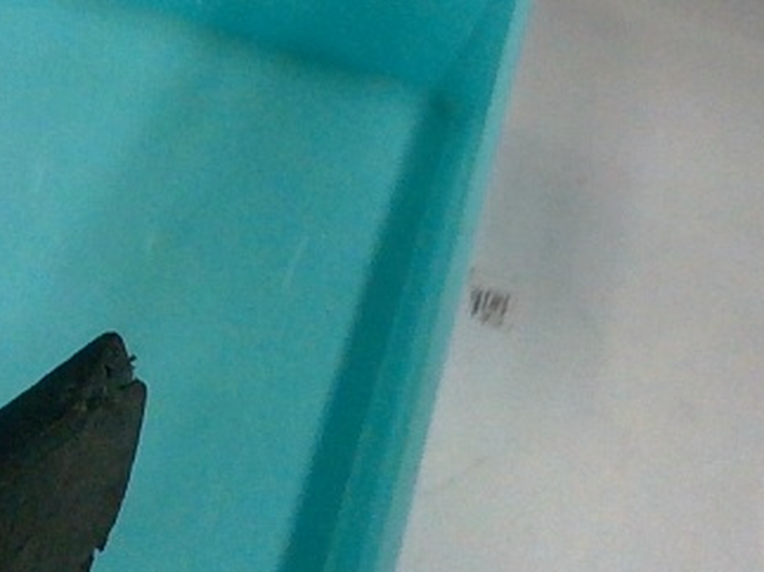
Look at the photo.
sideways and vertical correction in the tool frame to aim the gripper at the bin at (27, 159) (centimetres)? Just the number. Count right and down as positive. [-15.8, 9.5]
